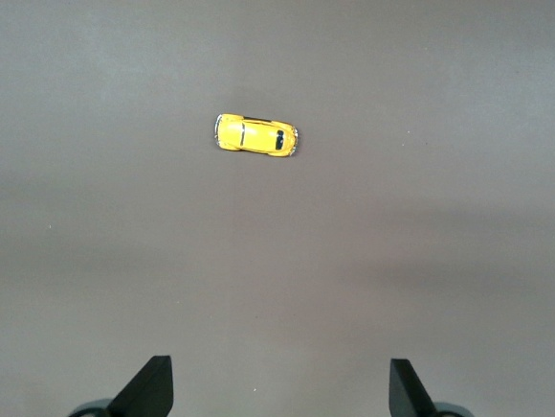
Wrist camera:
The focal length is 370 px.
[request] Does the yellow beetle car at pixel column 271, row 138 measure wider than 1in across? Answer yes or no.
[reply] Yes.
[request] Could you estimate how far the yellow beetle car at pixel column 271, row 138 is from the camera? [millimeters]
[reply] 493mm, roughly.
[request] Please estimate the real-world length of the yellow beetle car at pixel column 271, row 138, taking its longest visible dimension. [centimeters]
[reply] Roughly 11.4cm.
